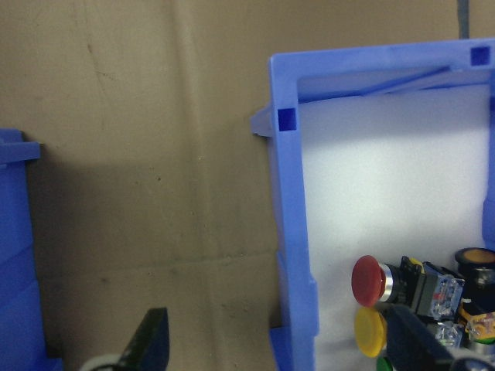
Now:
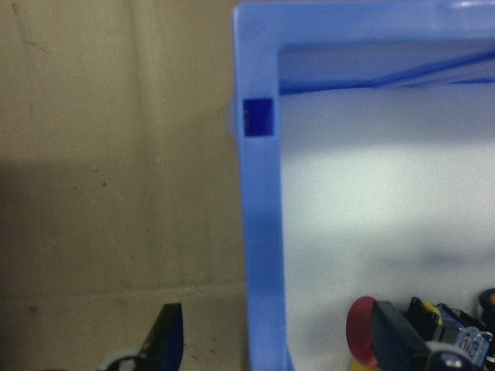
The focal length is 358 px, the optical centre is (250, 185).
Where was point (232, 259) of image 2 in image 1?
[259, 234]
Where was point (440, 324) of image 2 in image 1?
[422, 272]
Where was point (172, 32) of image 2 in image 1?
[207, 61]
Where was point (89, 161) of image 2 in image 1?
[147, 161]
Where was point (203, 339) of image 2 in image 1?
[238, 300]
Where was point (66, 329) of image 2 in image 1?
[130, 296]
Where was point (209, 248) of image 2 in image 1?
[241, 226]
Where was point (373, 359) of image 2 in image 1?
[373, 299]
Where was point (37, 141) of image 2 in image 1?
[107, 147]
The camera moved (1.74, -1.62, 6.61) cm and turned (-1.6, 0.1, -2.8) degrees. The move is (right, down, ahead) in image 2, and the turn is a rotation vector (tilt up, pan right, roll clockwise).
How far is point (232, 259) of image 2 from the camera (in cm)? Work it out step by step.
In image 1: (259, 234)
Lens distortion: small
With the camera's turn undone = (259, 234) rotated by (1.6, -0.1, 2.8) degrees = (256, 224)
Disparity in y = 224 − 259 = -35 px
Pixels from centre = 224 − 185 = 39 px
Depth = (focal length × move down − pixels from centre × move ahead) ÷ disparity = (358 × (-1.62) − 39 × 6.61) ÷ (-35) = (-579.96 − 257.79) ÷ (-35) = -837.75 ÷ (-35) = 23.9 cm
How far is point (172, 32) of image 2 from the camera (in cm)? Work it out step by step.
In image 1: (207, 61)
Lens distortion: small
With the camera's turn undone = (207, 61) rotated by (1.6, -0.1, 2.8) degrees = (212, 48)
Disparity in x = 212 − 172 = 40 px
Pixels from centre = 212 − 250 = -38 px
Depth = (focal length × move right − pixels from centre × move ahead) ÷ disparity = (358 × 1.74 − (-38) × 6.61) ÷ 40 = (622.92 − (-251.18)) ÷ 40 = 874.1 ÷ 40 = 21.9 cm
